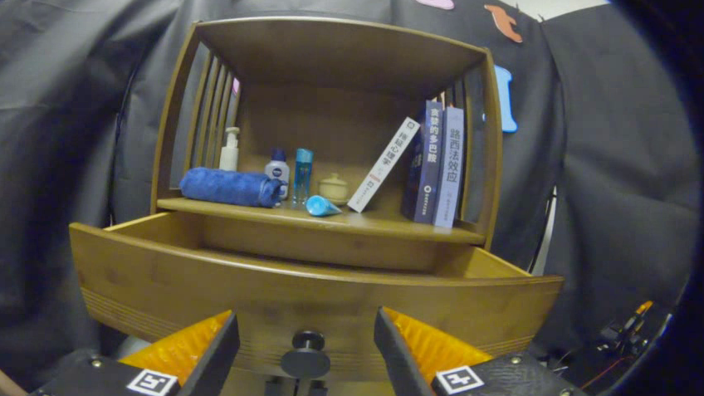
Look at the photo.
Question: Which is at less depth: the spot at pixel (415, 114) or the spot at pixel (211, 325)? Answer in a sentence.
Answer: Pretty sure it's the spot at pixel (211, 325).

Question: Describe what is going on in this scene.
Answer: A wooden cabinet with an open drawer stands in front of dark cloth. Its shelf holds a rolled towel, some bottles, a small lidded pot and several books. Two gripper fingers with orange pads and square markers reach in from the bottom of the view.

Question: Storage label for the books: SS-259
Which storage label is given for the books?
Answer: The storage label for the books is SS-259.

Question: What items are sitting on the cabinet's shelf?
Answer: Towel, bottles, blue tube-like item, lidded pot, books

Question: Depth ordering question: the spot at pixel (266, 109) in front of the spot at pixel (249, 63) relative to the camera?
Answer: no

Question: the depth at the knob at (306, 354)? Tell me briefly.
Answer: Approximately 14.2 cm.

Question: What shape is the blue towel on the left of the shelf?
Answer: A rolled-up cylinder

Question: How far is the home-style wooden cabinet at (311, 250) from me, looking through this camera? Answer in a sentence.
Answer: It's about 48.0 cm away.

